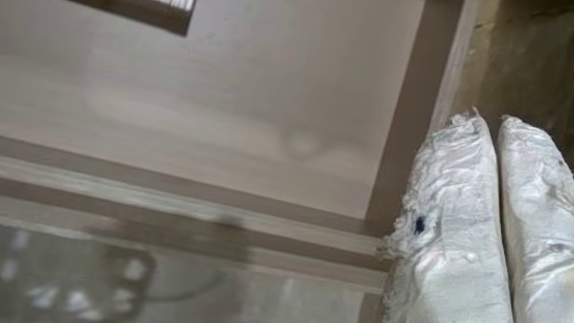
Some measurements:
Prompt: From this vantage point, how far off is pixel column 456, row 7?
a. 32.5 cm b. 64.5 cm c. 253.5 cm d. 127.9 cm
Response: b

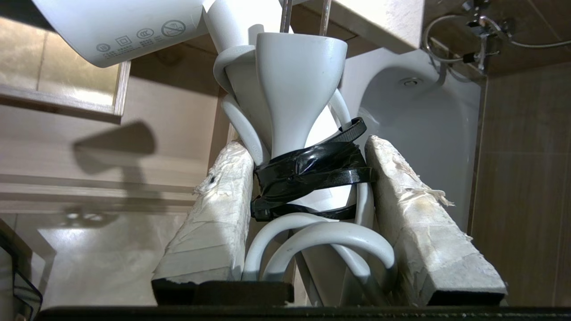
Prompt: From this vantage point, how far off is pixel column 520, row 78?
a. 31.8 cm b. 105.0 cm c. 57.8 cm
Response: b

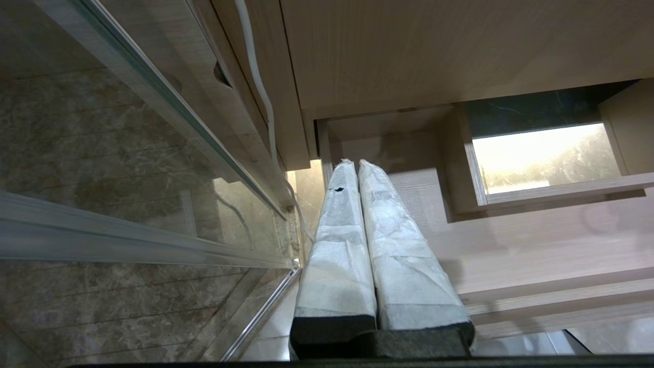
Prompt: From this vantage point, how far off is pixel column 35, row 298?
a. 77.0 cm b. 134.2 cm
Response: a

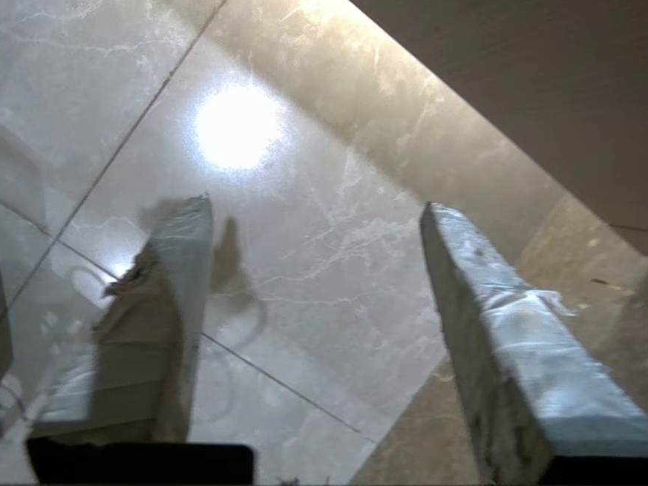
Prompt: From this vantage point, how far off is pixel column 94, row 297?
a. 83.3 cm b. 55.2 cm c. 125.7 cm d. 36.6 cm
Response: b

